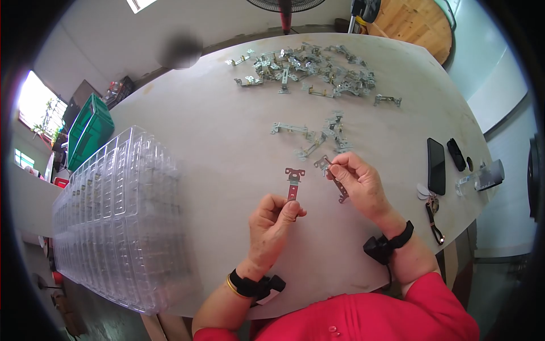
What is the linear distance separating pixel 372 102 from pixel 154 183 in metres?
0.595

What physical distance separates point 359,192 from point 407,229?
0.444ft

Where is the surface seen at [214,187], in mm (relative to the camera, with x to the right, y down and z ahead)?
(-146, 26, 403)

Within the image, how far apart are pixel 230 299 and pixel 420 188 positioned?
1.683 ft

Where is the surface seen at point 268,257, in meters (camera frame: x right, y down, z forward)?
(-0.012, 0.128, 0.260)

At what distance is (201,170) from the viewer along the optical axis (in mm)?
419

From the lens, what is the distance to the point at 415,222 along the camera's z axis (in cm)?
31.5

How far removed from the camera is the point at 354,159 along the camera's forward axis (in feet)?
0.926

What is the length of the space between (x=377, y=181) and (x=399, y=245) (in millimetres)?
140

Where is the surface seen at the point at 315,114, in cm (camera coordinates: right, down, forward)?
(10.2, -16.1, 42.1)

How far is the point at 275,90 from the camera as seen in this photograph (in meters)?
0.463

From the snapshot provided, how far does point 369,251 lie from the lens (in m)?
0.280

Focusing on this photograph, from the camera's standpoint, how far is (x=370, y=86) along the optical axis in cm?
43.2

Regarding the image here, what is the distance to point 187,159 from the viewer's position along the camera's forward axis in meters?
0.432

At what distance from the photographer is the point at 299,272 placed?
32.6 centimetres

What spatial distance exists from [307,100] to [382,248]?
401 mm

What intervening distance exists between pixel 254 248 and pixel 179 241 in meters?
0.170

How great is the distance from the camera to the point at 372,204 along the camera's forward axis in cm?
25.7
